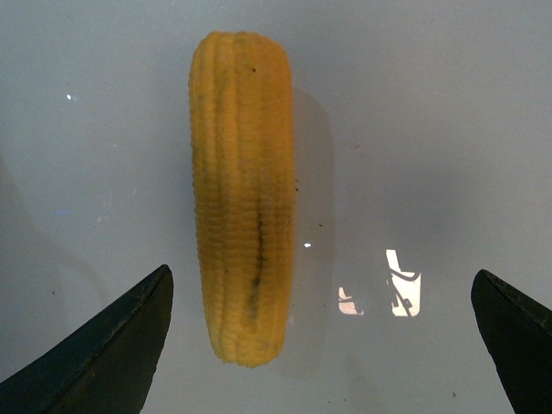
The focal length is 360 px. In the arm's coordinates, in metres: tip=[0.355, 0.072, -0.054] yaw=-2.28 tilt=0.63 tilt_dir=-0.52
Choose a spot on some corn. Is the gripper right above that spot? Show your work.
Corn: pixel (240, 81)
Where the gripper would land: (330, 257)
Gap right in the image ≈ -0.037 m
Gap up in the image ≈ 0.077 m
Image right, in the arm's axes = (cos(yaw), sin(yaw)) = (cos(-2.28), sin(-2.28)) = (-0.651, -0.759)
Image up, in the arm's axes = (-sin(yaw), cos(yaw)) = (0.759, -0.651)
Move = gap right × image right + gap up × image up = -0.037 × (-0.651, -0.759) + 0.077 × (0.759, -0.651) = (0.083, -0.022) m
Target = tip + move = (0.355, 0.072) + (0.083, -0.022) = (0.438, 0.050) m
Distance to move = √(0.083² + (-0.022)²) = 0.086 m
Lined up (within 0.02 m)? 0.086 ≥ 0.02, so no
